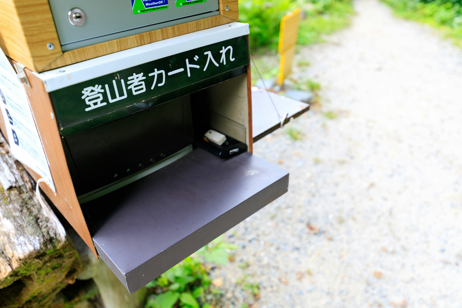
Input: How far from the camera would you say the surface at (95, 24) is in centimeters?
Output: 59.9 centimeters
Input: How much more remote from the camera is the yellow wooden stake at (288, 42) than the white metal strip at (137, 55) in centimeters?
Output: 202.8 centimeters
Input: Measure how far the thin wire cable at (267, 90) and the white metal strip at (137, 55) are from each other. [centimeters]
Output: 44.9 centimeters
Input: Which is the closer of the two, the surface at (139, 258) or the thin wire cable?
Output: the surface at (139, 258)
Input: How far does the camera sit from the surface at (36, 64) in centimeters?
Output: 55.9 centimeters
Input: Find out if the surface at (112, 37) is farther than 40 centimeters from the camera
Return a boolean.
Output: true
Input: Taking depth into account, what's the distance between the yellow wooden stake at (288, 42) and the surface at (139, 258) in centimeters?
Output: 222.8 centimeters
